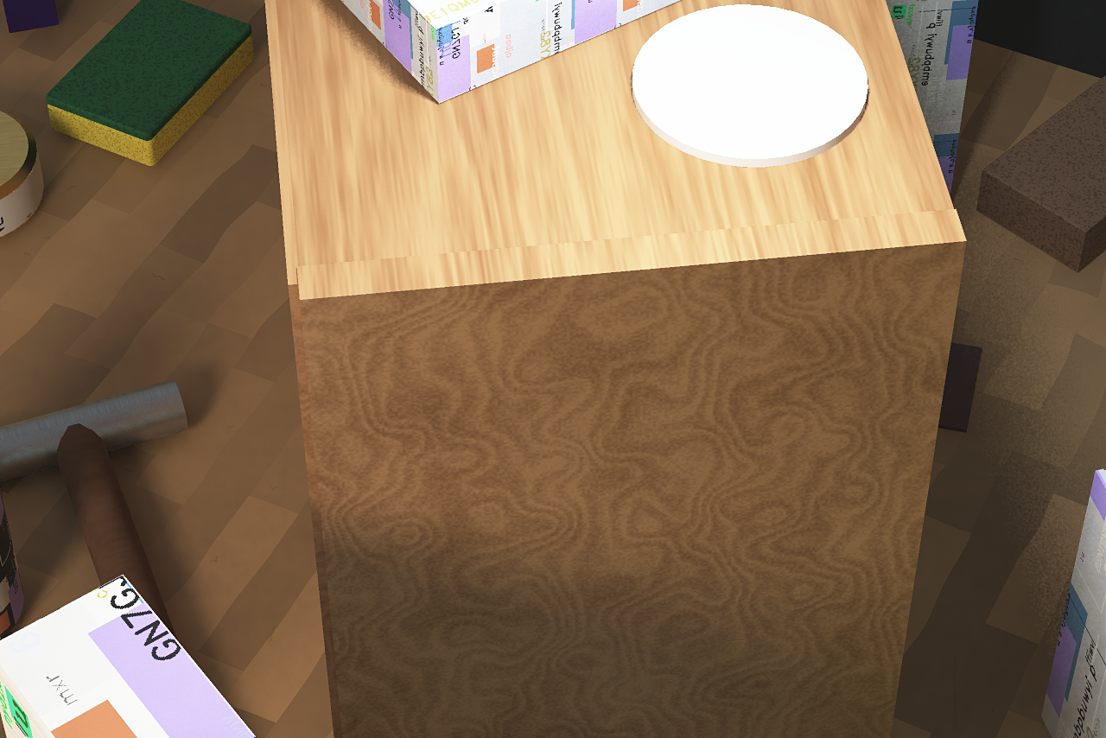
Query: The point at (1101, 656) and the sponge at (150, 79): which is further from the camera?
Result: The sponge at (150, 79)
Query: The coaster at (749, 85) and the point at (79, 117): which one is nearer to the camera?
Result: The coaster at (749, 85)
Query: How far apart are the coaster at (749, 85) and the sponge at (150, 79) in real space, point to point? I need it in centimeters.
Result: 62.5 centimetres
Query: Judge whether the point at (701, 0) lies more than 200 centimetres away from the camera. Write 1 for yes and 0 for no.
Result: 0
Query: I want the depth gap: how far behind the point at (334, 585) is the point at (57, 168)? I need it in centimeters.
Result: 49.2 centimetres
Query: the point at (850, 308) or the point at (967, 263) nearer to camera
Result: The point at (850, 308)
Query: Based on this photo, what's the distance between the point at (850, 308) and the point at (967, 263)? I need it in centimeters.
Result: 52.9 centimetres
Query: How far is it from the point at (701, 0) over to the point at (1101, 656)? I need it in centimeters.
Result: 35.0 centimetres
